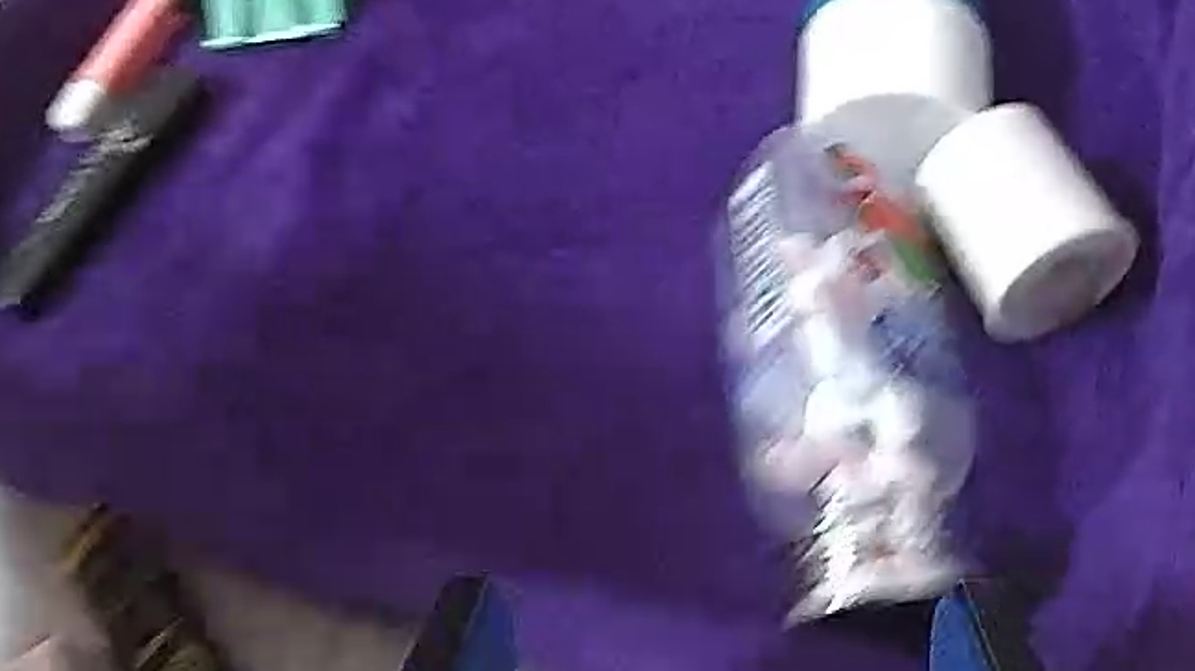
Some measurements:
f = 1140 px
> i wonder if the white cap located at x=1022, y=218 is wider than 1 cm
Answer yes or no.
yes
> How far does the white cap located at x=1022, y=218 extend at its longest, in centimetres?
Roughly 4.0 cm at its longest.
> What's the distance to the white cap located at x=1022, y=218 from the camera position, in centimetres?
Roughly 18.2 cm from the viewpoint.
